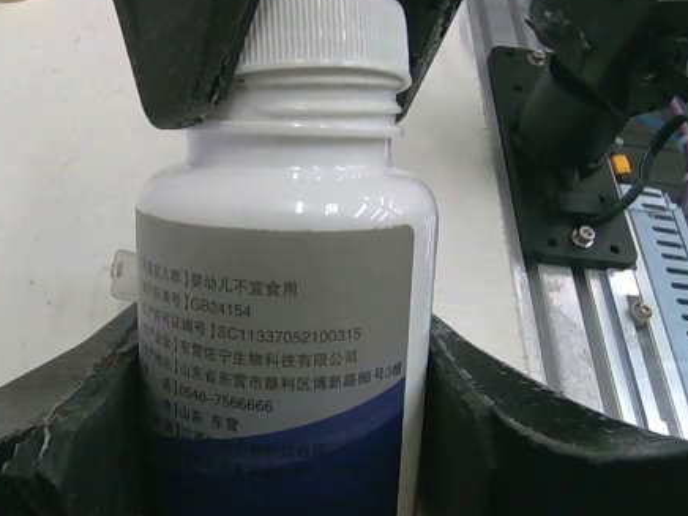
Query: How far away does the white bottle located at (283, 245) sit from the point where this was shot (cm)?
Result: About 8.1cm.
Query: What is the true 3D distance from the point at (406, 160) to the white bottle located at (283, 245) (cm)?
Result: 34.8cm or so.
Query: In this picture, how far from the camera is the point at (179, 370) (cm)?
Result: Somewhere near 8.9cm.
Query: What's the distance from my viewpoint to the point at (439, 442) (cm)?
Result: I'd estimate 10.3cm.
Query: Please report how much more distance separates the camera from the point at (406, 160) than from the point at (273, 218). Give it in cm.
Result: 33.9cm more distance.
